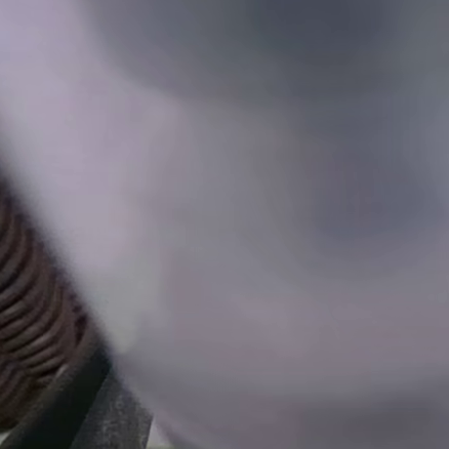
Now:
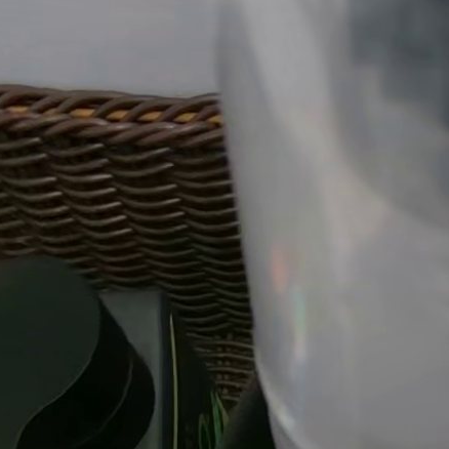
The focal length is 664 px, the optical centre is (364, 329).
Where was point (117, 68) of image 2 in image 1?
out of view
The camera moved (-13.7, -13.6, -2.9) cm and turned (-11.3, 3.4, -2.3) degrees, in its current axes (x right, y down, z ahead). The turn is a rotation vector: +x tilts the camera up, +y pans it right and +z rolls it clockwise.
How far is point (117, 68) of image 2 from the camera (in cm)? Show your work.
Same point in image 1: out of view, so can't triangulate
Estimated depth ≈ 19.2 cm
